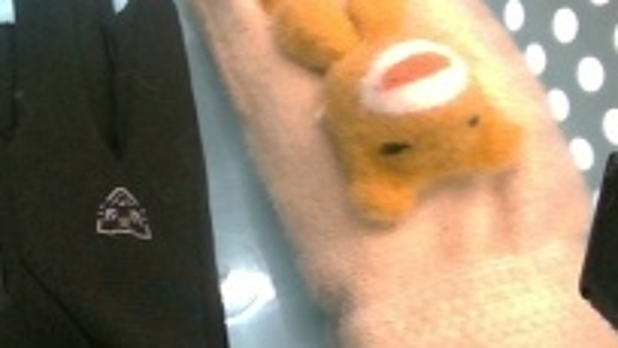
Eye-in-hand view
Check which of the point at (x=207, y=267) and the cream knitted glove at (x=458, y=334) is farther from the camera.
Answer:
the point at (x=207, y=267)
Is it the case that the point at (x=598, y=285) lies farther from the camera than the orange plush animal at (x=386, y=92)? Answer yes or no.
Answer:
no
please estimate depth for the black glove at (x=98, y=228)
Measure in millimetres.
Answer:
around 152 mm
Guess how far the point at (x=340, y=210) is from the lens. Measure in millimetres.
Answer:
around 159 mm
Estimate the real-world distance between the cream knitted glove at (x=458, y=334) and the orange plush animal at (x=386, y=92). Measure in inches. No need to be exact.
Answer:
around 2 in
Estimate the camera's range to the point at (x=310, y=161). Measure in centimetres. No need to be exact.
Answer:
around 17 cm
